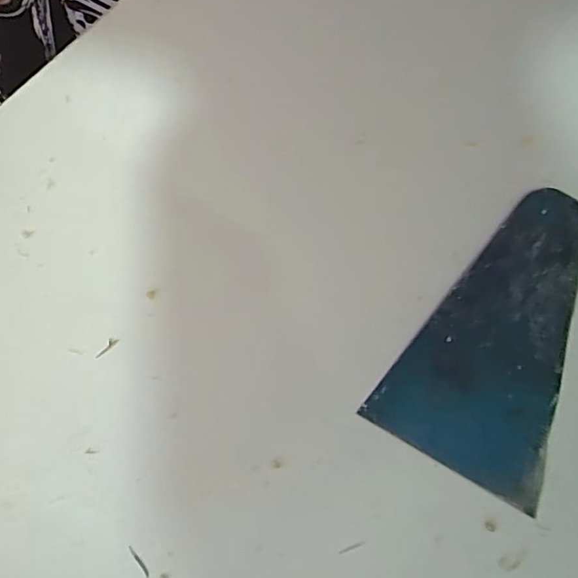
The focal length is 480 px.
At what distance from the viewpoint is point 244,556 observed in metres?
0.135

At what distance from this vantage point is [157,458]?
0.139m

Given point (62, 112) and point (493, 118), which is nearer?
point (62, 112)

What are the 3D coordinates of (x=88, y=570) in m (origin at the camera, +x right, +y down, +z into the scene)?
(-0.055, 0.077, 0.131)

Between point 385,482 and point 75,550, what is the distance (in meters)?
0.089

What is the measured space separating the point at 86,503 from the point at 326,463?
6.9cm

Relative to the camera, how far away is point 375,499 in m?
0.142

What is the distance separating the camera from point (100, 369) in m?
0.141

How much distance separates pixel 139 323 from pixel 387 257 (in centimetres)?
8.3

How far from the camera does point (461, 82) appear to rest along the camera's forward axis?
0.191 meters

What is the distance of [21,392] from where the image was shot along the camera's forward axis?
0.450ft

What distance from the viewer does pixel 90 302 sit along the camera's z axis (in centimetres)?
14.4

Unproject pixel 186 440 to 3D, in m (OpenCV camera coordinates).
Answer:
(-0.030, 0.044, 0.140)

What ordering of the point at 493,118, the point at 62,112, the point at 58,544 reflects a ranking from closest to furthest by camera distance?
the point at 58,544 < the point at 62,112 < the point at 493,118

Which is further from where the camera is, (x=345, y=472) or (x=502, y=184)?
(x=502, y=184)

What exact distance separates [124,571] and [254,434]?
0.166 feet

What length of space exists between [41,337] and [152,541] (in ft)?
0.219

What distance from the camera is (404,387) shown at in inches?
5.87

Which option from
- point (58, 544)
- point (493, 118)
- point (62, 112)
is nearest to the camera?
point (58, 544)

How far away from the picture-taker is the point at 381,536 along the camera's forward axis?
140 millimetres

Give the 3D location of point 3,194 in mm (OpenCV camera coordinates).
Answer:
(-94, -31, 149)

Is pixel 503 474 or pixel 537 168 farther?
pixel 537 168

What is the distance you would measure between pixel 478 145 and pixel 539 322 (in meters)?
0.067
